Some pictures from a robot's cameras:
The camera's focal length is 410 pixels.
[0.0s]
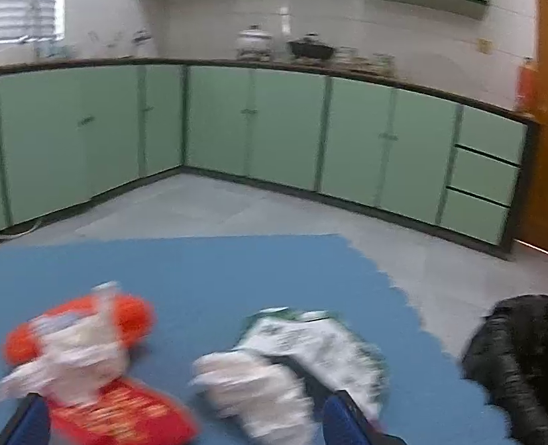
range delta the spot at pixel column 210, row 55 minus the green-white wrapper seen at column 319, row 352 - 2.53 m
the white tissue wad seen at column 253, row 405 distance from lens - 0.23 m
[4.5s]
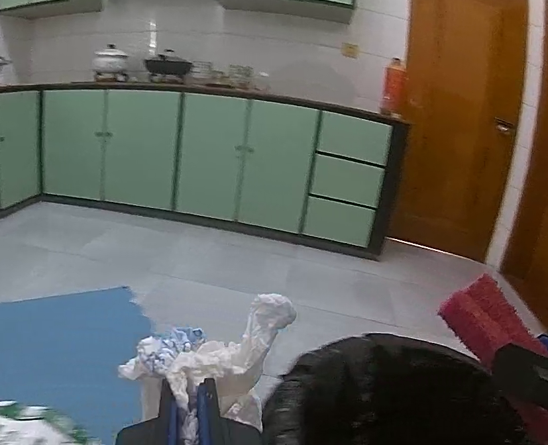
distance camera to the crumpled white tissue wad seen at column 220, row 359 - 0.13 m
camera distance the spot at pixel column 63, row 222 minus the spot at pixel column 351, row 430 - 1.57 m
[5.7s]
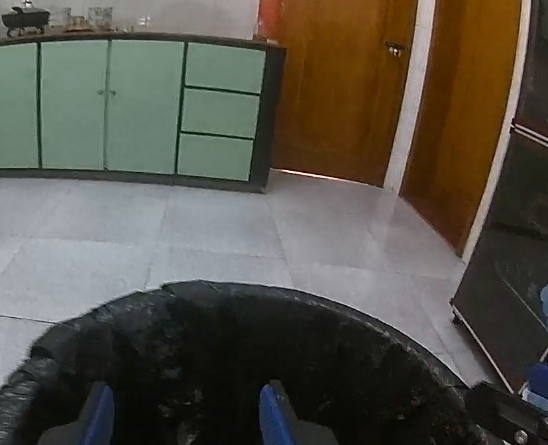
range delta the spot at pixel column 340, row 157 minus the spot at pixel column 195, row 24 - 0.46 m
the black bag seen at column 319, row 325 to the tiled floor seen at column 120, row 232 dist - 1.27 m
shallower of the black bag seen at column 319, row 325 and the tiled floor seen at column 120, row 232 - the black bag
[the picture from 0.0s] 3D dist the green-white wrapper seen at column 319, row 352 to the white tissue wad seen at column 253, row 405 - 0.06 m
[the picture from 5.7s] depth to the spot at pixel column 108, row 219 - 1.52 m
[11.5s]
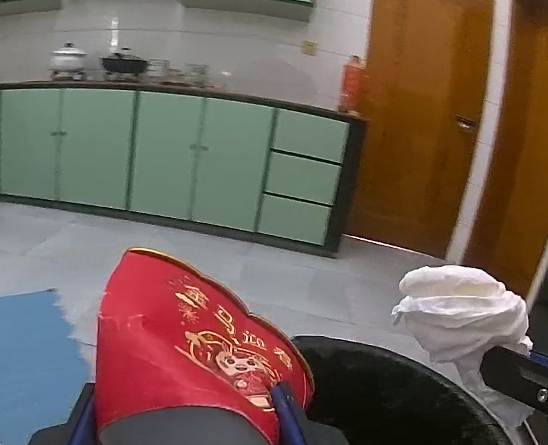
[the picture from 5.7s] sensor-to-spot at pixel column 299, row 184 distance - 2.34 m
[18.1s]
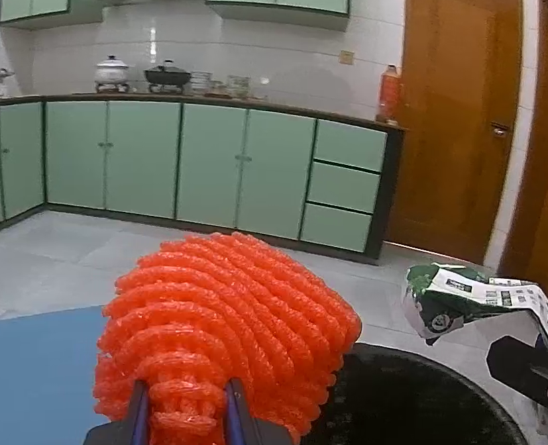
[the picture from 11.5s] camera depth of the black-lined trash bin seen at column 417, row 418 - 0.41 m
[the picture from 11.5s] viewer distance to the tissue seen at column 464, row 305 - 0.17 m
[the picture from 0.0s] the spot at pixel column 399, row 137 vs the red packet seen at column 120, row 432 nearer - the red packet seen at column 120, row 432
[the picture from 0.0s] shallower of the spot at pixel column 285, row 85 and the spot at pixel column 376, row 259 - the spot at pixel column 376, row 259
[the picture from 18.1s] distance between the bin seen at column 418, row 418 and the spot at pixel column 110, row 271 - 1.51 m
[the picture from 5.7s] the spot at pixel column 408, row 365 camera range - 0.29 m
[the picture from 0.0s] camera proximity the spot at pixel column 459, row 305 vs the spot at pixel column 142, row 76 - the spot at pixel column 459, row 305
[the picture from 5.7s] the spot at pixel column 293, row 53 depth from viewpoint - 2.26 m
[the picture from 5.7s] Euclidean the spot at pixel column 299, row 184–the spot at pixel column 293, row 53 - 0.78 m
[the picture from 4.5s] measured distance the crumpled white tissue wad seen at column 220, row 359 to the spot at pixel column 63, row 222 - 2.16 m
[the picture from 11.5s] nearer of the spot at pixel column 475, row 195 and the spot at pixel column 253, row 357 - the spot at pixel column 253, row 357
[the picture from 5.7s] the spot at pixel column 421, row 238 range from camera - 1.97 m
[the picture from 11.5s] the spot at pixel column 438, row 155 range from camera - 2.49 m
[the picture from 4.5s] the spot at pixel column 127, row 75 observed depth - 2.32 m
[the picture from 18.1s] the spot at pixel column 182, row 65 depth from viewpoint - 2.47 m
